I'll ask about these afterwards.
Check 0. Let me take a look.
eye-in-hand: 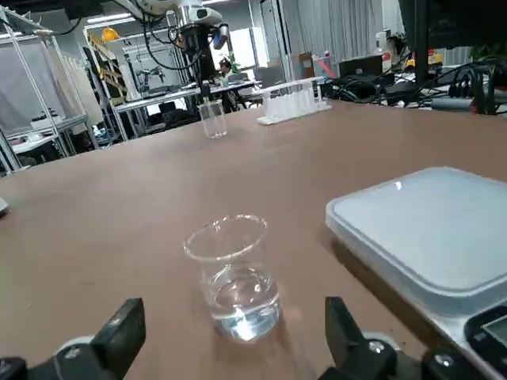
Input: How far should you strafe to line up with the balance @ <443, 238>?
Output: For the fingers to line up with the balance @ <443, 238>, the hand should shift 13.9 cm right.
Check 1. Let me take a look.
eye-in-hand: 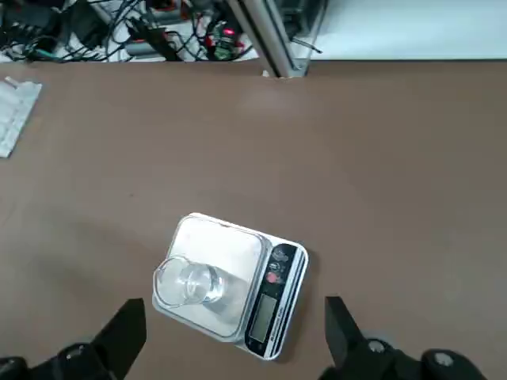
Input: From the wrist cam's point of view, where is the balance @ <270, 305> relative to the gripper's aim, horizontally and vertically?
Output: The planar move that aligns the end effector with the balance @ <270, 305> is 2.8 cm right and 11.5 cm down.
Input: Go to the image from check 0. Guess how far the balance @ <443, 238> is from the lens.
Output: The balance @ <443, 238> is at a depth of 21.0 cm.
